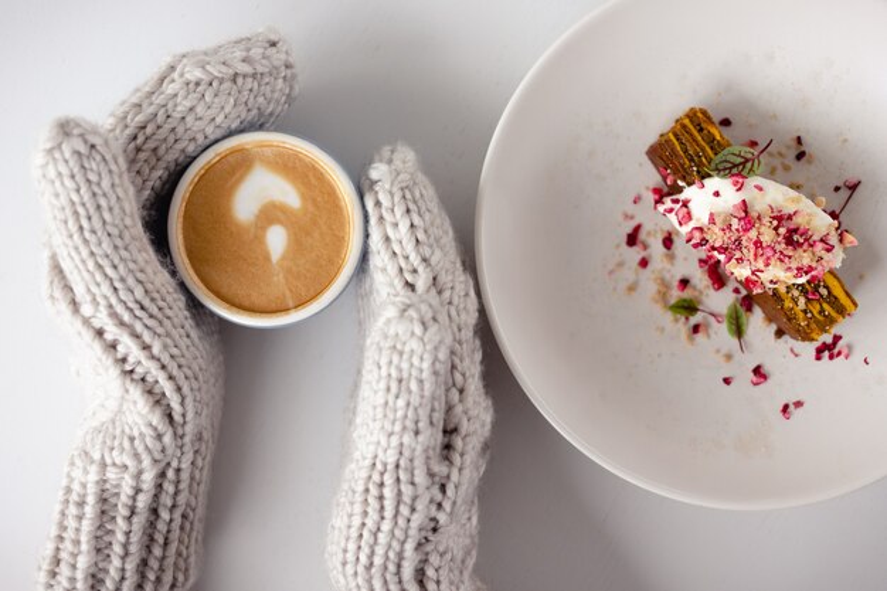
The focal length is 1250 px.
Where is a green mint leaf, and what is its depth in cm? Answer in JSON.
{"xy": [737, 162], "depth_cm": 57.2}
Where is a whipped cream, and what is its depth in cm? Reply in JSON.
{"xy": [758, 230], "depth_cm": 55.8}
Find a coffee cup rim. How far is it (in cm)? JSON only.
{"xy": [257, 315], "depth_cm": 54.2}
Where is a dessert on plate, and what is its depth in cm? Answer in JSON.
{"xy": [754, 227], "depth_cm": 55.9}
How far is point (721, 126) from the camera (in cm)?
59.0
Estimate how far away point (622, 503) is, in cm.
60.4
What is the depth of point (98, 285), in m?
0.528
